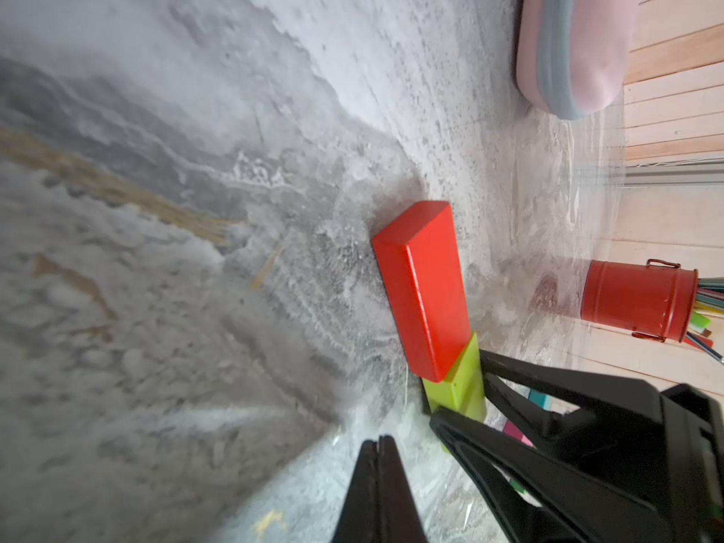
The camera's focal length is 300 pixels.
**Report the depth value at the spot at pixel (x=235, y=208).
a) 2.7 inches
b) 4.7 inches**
a

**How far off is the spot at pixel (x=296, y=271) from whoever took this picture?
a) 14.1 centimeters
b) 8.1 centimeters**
b

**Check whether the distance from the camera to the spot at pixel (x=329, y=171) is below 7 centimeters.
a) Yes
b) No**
b

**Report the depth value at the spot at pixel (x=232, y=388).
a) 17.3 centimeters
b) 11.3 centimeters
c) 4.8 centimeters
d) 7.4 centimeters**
d

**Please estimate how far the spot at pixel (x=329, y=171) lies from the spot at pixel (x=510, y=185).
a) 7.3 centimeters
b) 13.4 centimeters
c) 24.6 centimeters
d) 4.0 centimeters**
b

